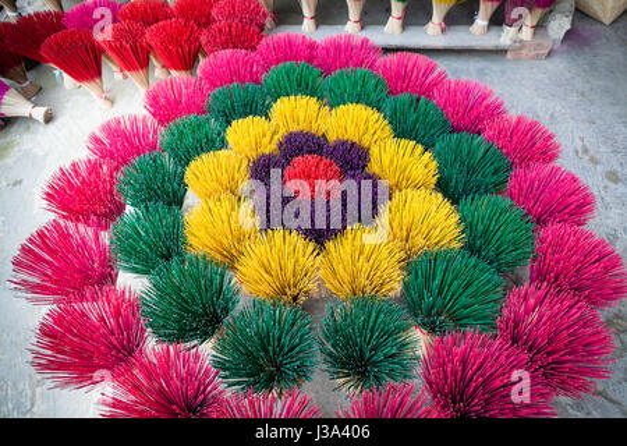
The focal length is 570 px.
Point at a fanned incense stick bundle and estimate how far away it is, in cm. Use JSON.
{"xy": [166, 390], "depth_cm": 128.3}
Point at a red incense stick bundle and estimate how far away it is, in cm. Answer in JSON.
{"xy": [78, 60], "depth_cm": 239.4}
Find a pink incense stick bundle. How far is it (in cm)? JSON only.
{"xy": [481, 379], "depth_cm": 125.5}
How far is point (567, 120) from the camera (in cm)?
258.5
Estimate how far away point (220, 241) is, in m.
1.533
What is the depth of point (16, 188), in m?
2.482
